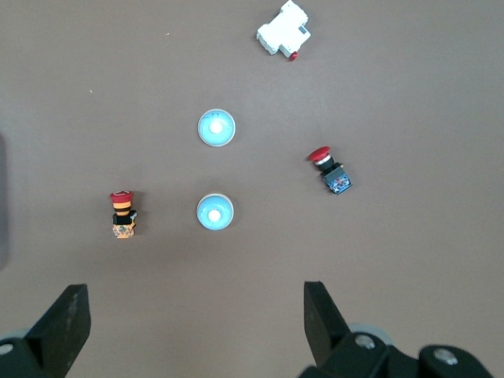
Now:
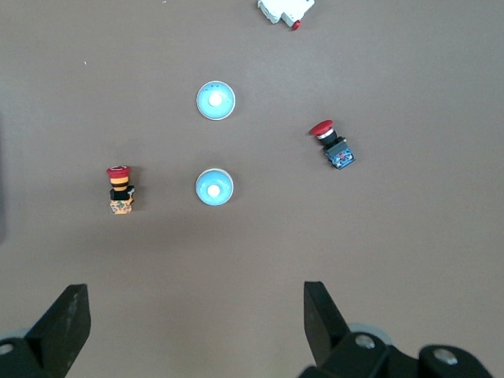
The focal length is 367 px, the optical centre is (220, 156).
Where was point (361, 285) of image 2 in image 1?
[361, 310]
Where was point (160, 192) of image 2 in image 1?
[162, 216]
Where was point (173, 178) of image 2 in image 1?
[174, 202]
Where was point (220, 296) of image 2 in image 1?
[220, 321]
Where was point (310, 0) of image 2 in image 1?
[307, 33]
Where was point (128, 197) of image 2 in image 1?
[131, 221]
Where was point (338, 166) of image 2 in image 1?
[335, 191]
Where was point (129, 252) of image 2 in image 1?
[131, 277]
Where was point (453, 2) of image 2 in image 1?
[442, 34]
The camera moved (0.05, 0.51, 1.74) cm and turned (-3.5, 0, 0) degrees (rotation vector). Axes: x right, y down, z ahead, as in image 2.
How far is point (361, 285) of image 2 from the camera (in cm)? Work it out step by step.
In image 1: (361, 310)
Lens distortion: small
Corrected for the turn = (361, 310) rotated by (3.5, 0, 0) degrees = (358, 284)
Parallax in x = 358 - 361 = -3 px, too small to triangulate
Estimated depth ≈ 64.5 cm
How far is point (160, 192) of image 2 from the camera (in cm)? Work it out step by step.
In image 1: (162, 216)
Lens distortion: small
Corrected for the turn = (162, 216) rotated by (3.5, 0, 0) degrees = (162, 193)
Parallax in x = 162 - 160 = 2 px, too small to triangulate
Estimated depth ≈ 63.7 cm
